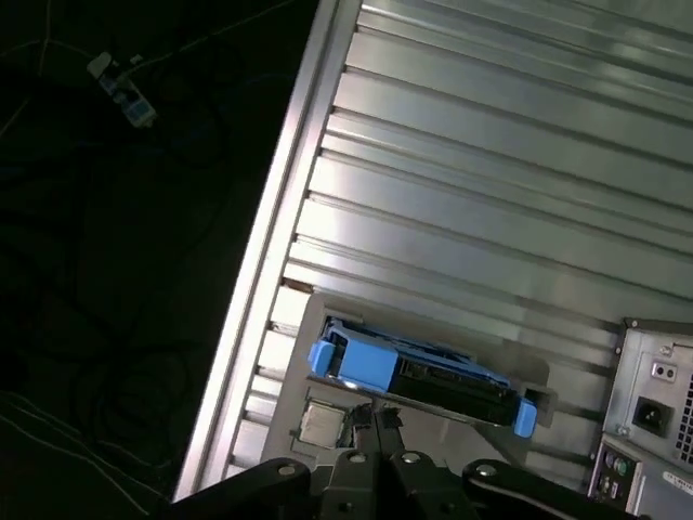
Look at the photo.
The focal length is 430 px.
So is the spot at pixel (86,393) further from the camera than 0.5 meters, would you say? (Y/N)
Y
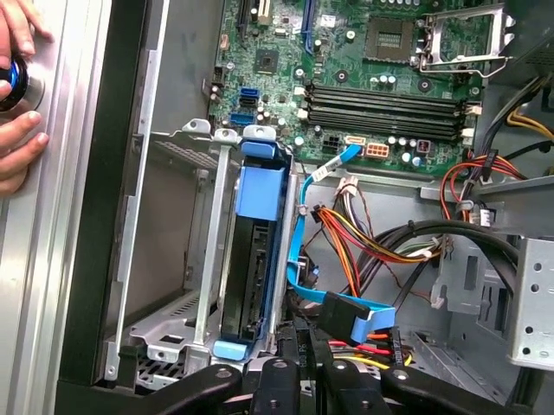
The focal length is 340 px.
So is the disk seen at (251,260) further from the camera than 0.4 meters, would you say? (Y/N)
N
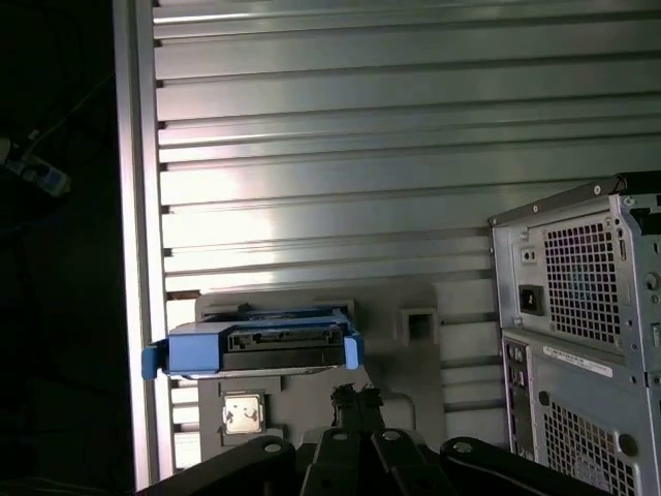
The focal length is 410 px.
So is the spot at pixel (6,226) further from the camera than 2 meters, would you say? (Y/N)
N
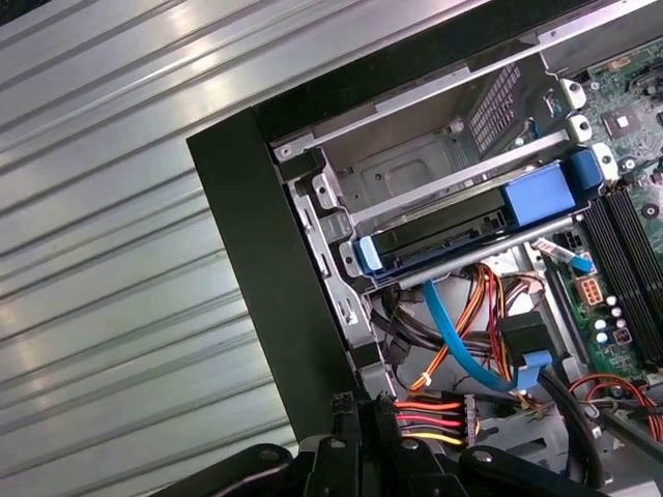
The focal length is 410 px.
So is the blue ribbon seen at (457,341) further from the camera than 0.17 meters, would you say? (Y/N)
Y
